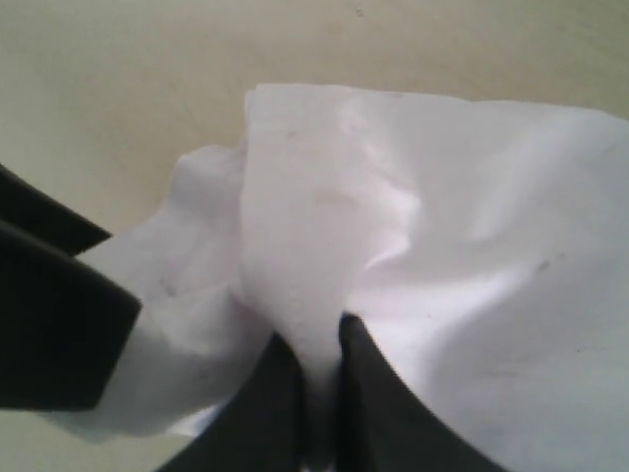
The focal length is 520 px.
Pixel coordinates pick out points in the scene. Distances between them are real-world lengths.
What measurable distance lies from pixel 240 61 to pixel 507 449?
0.203 meters

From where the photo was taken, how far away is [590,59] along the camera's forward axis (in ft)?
0.701

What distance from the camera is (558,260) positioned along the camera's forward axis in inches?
7.62

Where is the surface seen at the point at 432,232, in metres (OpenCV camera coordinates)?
(0.044, -0.001, 0.193)

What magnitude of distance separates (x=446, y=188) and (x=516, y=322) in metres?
0.055

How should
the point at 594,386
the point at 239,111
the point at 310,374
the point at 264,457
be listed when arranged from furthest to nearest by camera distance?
the point at 239,111 → the point at 594,386 → the point at 310,374 → the point at 264,457

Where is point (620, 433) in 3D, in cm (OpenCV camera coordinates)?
(10.2, 6.6, 17.7)

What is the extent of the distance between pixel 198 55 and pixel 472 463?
0.242 m

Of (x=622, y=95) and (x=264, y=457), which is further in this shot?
(x=622, y=95)

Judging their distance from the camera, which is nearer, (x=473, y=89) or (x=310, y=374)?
(x=310, y=374)

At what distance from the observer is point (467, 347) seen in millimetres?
192

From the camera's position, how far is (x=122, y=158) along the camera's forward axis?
25.8 centimetres

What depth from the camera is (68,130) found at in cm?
27.0

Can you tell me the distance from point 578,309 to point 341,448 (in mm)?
133

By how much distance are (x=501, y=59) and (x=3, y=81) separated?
26.0 cm

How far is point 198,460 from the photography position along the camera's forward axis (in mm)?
66

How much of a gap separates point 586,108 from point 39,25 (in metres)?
0.284

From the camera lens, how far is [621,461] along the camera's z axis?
0.572 ft

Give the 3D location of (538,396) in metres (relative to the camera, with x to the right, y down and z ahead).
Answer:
(0.078, 0.056, 0.184)

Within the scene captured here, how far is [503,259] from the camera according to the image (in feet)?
0.632

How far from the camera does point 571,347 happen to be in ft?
0.613

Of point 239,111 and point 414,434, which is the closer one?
point 414,434

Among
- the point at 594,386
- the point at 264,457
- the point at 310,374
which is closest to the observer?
the point at 264,457
